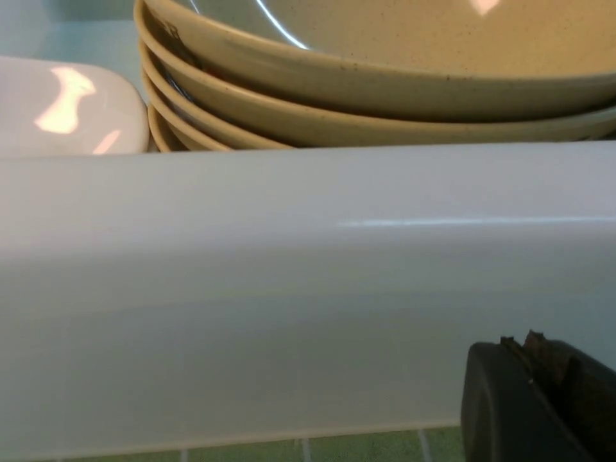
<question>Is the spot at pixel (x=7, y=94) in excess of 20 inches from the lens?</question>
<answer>No.</answer>
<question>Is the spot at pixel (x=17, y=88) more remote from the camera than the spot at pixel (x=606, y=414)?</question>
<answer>Yes.</answer>
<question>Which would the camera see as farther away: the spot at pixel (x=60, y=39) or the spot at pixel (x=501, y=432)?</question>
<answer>The spot at pixel (x=60, y=39).</answer>
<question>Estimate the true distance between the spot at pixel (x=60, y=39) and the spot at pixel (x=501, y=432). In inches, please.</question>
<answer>About 22.1 inches.</answer>
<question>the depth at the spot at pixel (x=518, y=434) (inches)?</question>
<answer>About 3.4 inches.</answer>
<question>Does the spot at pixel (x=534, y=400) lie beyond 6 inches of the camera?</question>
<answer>No.</answer>
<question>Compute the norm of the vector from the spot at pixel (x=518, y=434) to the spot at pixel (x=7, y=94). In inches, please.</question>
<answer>About 10.8 inches.</answer>
